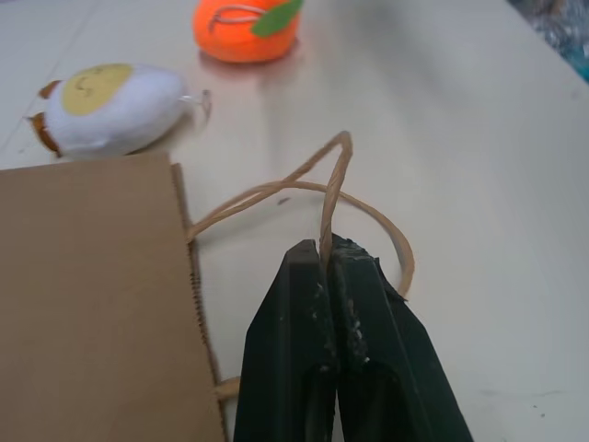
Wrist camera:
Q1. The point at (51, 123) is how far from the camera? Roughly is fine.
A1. 21 cm.

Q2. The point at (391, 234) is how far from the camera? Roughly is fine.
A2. 16 cm.

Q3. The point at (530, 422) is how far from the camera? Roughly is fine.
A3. 11 cm.

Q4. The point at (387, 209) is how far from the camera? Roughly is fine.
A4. 16 cm.

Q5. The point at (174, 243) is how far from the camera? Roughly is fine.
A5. 15 cm.

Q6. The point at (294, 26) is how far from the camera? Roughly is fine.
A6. 26 cm.

